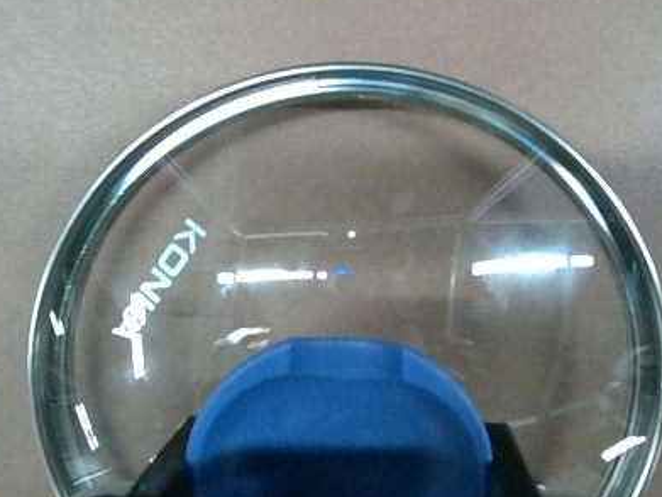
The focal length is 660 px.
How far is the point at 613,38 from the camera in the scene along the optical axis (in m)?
0.188

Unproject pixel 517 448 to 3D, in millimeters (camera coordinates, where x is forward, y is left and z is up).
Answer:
(140, -40, -43)

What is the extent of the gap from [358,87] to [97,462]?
0.128 meters

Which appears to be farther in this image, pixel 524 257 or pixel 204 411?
pixel 524 257

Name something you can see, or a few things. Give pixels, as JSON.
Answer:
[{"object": "glass", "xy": [349, 203]}]

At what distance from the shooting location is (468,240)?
0.185 meters

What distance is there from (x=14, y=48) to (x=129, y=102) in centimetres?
3.4

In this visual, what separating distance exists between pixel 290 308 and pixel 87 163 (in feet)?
0.236

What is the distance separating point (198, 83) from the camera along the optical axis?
19.0cm

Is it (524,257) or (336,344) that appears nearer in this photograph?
(336,344)

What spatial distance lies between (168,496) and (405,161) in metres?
0.104

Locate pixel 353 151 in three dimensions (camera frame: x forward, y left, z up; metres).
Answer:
(0.184, -0.006, 0.027)

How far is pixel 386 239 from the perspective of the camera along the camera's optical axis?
186 mm

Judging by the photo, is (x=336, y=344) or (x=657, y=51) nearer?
(x=336, y=344)

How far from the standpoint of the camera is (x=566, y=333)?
0.188 m

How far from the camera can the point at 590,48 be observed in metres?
0.188

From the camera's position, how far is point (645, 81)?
0.623 ft

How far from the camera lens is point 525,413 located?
7.56 inches
